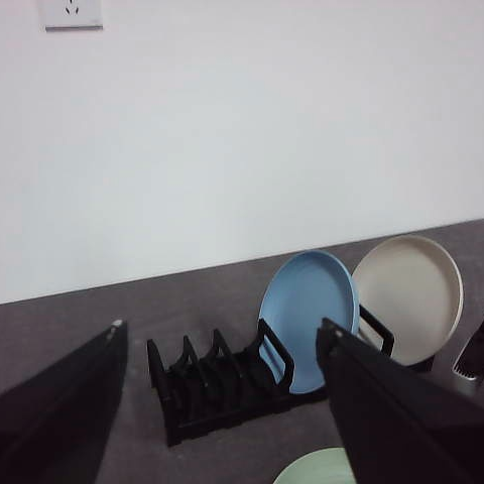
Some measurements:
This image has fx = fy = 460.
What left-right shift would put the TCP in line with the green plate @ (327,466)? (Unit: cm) 1.9 to the right
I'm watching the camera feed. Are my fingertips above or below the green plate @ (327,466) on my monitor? above
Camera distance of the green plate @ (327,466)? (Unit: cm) 8.3
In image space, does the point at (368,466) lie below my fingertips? yes
